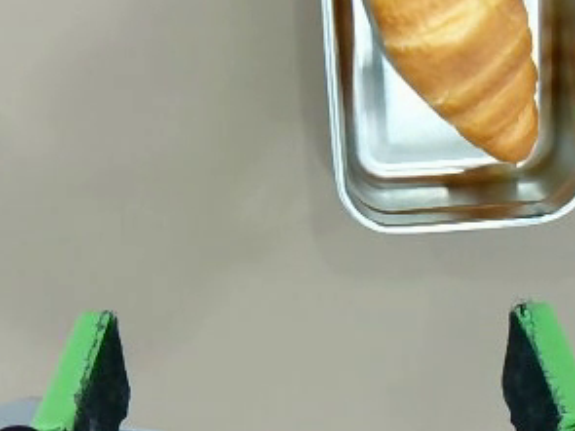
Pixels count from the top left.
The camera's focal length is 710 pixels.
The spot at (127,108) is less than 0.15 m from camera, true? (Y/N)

N

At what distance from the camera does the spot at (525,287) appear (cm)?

40.3 cm.

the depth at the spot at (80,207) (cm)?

Approximately 39.9 cm.

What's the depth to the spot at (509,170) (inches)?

That's 14.7 in.

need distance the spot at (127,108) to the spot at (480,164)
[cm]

Looks like 19.4 cm.

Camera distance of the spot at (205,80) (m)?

0.367 m, roughly.

